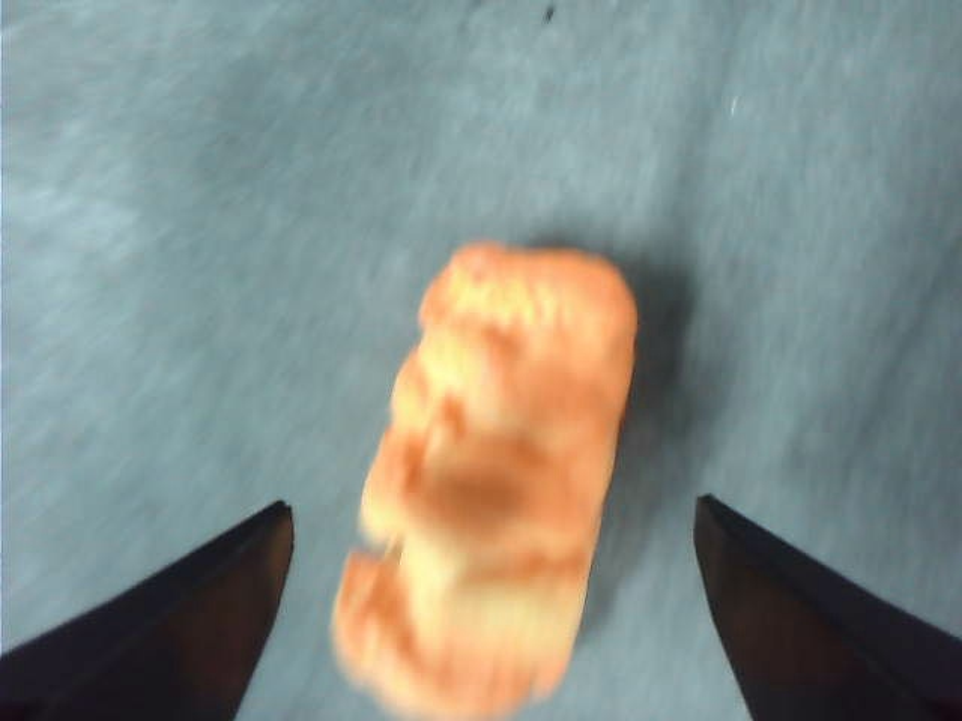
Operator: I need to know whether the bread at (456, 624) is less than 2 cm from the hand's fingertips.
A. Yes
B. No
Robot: B
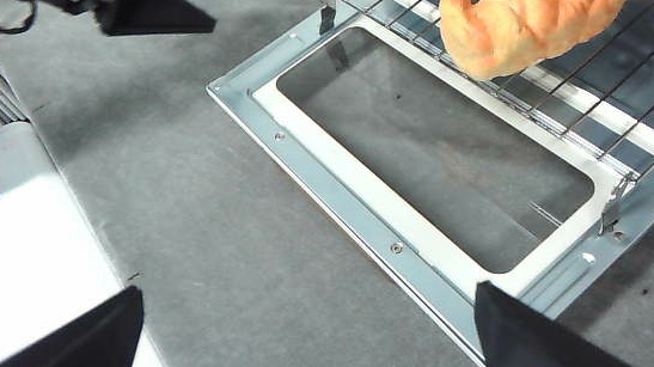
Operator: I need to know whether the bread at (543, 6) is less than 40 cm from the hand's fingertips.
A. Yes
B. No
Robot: A
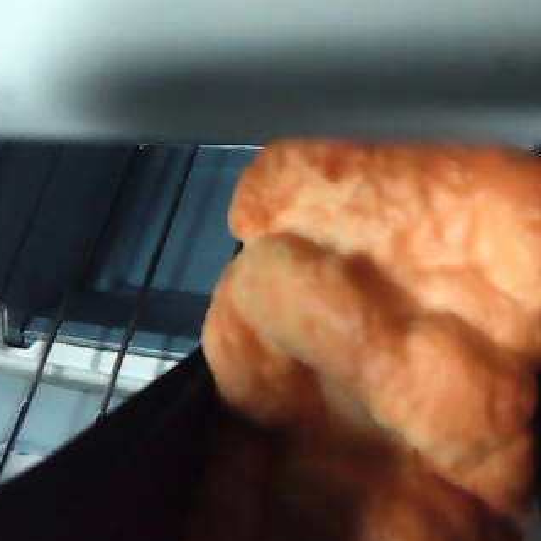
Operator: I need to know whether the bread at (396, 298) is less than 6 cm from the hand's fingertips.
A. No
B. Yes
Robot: B
